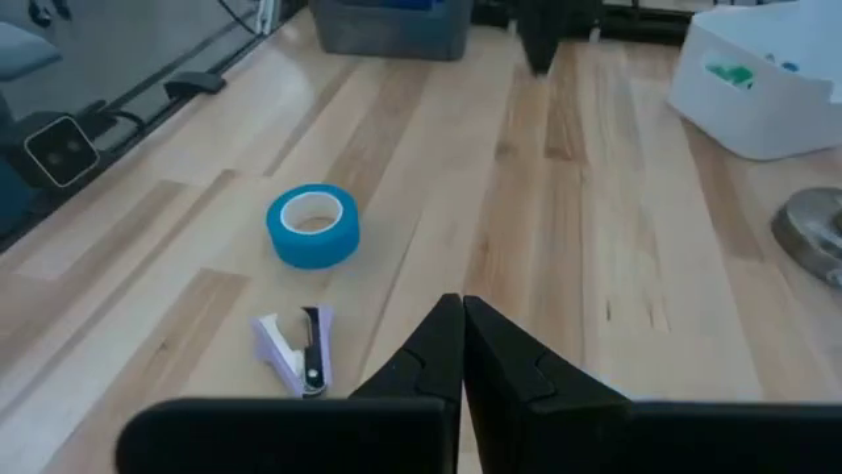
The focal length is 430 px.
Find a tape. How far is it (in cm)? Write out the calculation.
Position in the image: (311, 249)
Endpoints: (270, 237), (356, 216)
Apparent size = sqrt((356 - 270)^2 + (237 - 216)^2) = 89 px
Actual size ≈ 5.9 cm
Distance from the camera = focal length * actual size / apparent size = 430 * 5.9 / 89 = 28.5 cm
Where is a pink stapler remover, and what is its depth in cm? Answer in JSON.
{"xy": [303, 366], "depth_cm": 23.0}
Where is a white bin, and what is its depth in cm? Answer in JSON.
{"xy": [770, 116], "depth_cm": 35.1}
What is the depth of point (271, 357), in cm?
23.8
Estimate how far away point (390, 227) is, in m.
0.322
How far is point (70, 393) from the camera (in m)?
0.232
